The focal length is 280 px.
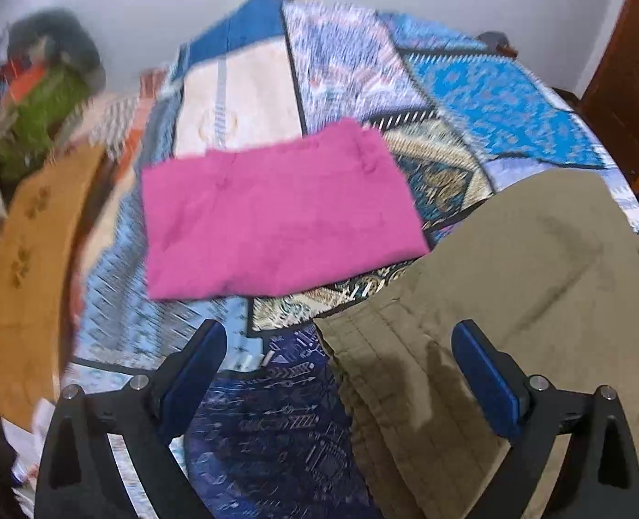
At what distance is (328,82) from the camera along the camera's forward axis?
1.029 ft

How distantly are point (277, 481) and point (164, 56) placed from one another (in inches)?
57.18

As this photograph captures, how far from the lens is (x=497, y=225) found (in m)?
0.17

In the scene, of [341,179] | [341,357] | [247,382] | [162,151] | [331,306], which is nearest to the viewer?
[341,357]

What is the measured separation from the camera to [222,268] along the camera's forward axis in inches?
9.36

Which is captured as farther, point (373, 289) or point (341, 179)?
point (341, 179)

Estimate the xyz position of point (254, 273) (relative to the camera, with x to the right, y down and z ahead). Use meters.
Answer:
(-0.055, 0.012, 0.236)

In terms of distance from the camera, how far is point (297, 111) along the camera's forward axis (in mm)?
315

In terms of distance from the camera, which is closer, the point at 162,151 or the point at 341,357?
the point at 341,357

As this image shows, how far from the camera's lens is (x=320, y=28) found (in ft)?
1.07

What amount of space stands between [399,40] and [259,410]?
52.1 centimetres

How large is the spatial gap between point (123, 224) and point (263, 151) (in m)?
0.19

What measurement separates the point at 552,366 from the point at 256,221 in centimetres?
25.2

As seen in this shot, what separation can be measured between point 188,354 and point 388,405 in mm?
101

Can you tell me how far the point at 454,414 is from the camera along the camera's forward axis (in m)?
0.11

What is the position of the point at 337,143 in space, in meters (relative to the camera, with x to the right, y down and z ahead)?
(0.018, -0.119, 0.274)

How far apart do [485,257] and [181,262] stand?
253mm

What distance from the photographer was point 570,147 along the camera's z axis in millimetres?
245

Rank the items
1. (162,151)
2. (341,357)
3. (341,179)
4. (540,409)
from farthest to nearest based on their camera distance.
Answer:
(162,151), (341,179), (341,357), (540,409)

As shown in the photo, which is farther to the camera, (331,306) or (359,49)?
(359,49)

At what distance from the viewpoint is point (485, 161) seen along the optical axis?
221mm

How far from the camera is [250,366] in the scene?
0.686ft

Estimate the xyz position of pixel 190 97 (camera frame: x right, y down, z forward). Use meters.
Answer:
(-0.187, -0.225, 0.323)
